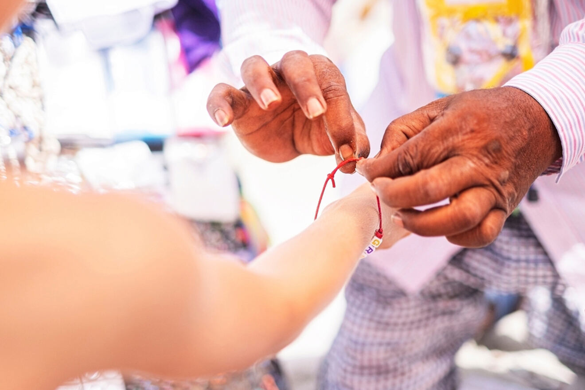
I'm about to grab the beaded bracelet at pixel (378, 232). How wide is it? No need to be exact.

63 millimeters.

